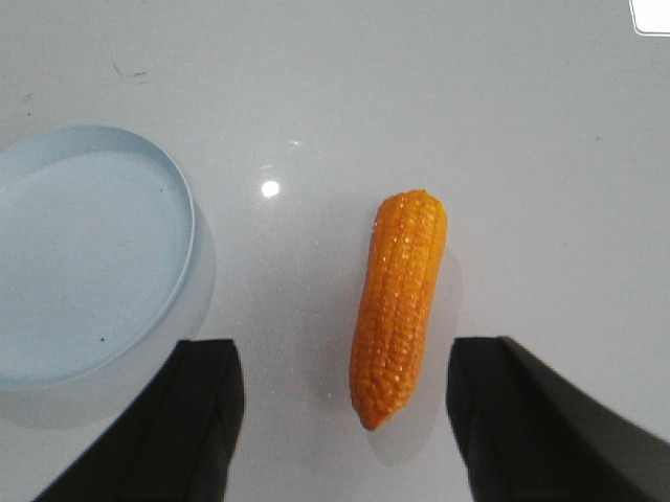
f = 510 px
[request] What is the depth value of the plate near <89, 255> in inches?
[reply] 13.9 inches.
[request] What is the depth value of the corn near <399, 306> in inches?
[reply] 11.0 inches.
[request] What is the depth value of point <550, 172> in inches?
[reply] 13.8 inches.
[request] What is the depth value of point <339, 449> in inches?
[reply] 11.4 inches.
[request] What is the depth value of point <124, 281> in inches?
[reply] 13.5 inches.
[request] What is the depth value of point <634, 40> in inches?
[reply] 15.3 inches.
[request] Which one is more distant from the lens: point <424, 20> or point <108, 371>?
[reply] Point <424, 20>, by depth.
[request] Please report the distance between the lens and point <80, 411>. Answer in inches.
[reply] Approximately 12.3 inches.
